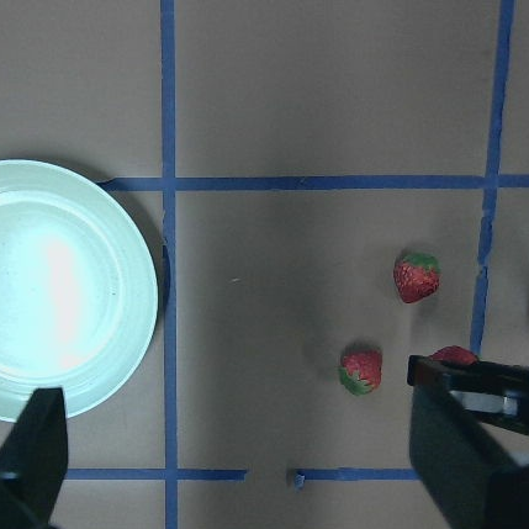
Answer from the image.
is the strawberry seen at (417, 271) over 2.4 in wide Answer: no
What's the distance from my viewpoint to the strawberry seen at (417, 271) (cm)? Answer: about 40.8 cm
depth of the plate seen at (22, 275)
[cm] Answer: about 43.7 cm
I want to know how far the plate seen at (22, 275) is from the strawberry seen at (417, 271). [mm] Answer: about 289 mm
